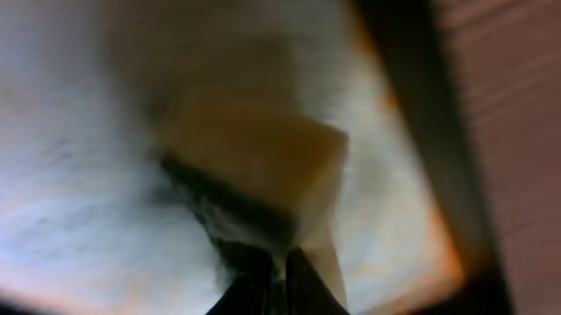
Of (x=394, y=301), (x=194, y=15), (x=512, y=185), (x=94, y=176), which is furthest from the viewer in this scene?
(x=394, y=301)

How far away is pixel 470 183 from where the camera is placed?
13.2 cm

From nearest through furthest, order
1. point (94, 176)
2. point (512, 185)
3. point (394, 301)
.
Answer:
point (94, 176) → point (512, 185) → point (394, 301)

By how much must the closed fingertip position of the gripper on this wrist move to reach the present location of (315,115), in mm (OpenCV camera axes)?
(13, -49, 2)

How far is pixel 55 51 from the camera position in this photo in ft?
0.248

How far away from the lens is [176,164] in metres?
0.096

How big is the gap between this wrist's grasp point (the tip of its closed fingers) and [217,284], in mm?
60

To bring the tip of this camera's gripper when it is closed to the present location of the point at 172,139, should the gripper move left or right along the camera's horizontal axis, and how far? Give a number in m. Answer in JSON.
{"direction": "left", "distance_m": 0.035}

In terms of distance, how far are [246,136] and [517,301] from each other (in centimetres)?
26.2

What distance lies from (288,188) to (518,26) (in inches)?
3.95

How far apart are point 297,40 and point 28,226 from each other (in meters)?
0.117

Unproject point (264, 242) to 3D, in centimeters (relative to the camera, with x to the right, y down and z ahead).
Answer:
(-0.4, 2.8, 9.3)

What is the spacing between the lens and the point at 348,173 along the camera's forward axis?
112 mm

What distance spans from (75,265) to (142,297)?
0.113 ft

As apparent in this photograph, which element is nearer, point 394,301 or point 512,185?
point 512,185

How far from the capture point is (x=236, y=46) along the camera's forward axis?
3.21 inches

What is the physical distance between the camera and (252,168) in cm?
9.2

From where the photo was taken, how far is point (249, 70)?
8.6 cm

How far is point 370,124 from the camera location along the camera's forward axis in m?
0.102

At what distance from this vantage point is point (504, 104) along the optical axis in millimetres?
118

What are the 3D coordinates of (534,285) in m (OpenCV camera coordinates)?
(0.189, 0.096, 0.208)

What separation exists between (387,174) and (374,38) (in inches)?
2.15

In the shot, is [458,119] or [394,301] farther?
[394,301]

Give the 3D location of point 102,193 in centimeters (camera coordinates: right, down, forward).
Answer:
(-6.3, 1.4, 10.2)

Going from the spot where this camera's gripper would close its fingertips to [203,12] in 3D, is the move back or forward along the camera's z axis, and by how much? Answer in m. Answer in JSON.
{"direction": "back", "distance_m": 0.019}

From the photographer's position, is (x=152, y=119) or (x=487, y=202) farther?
(x=487, y=202)

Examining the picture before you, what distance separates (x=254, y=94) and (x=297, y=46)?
0.020 meters
